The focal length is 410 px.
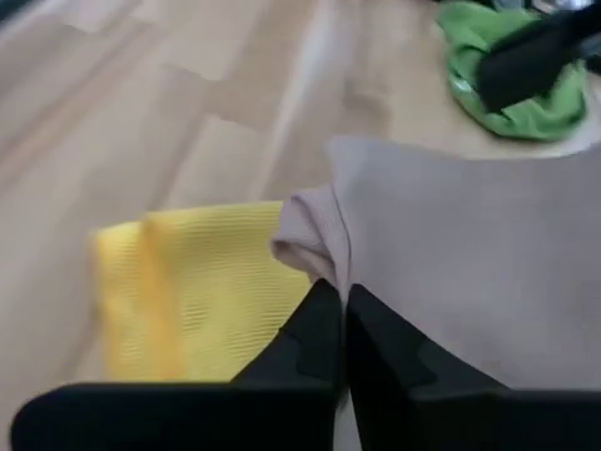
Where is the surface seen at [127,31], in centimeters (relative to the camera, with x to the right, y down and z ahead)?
(-12.4, -13.9, 28.8)

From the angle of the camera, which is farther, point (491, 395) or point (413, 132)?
point (413, 132)

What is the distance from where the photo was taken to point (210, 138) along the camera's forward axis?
0.254 meters

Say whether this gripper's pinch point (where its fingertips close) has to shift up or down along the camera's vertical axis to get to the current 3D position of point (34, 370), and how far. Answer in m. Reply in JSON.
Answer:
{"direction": "down", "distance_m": 0.037}

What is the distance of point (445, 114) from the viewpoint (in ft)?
1.160

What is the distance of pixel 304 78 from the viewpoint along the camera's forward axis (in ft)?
1.057

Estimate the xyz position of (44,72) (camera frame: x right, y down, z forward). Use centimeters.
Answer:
(-15.5, -9.3, 24.3)

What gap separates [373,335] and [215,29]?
12.43 inches

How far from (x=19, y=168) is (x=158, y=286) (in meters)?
0.098

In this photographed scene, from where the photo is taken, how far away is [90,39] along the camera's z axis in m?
0.272

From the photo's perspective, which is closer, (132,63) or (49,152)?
(49,152)

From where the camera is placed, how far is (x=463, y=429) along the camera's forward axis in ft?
0.142

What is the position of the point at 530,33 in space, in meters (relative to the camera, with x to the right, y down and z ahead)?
(0.092, -0.077, 0.160)

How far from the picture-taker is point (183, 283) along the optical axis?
185 mm

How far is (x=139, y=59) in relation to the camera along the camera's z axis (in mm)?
276

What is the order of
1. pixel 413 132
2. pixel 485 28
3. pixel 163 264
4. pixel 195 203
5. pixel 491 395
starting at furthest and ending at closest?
pixel 485 28 → pixel 413 132 → pixel 195 203 → pixel 163 264 → pixel 491 395

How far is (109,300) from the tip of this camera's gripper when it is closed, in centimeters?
11.4

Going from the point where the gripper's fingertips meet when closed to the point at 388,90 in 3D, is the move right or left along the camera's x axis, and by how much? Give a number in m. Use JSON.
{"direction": "right", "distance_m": 0.065}

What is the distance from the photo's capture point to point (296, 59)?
1.092 ft

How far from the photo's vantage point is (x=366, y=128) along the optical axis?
0.308m

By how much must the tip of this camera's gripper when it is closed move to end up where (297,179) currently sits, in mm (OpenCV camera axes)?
(-13, -48, 147)

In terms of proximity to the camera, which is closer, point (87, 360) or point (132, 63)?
point (87, 360)

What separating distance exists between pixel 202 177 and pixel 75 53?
12.5cm

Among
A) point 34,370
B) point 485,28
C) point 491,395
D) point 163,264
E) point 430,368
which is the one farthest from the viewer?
point 485,28

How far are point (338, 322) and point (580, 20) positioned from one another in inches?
6.20

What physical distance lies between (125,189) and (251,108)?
10.9 cm

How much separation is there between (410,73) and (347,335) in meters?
0.346
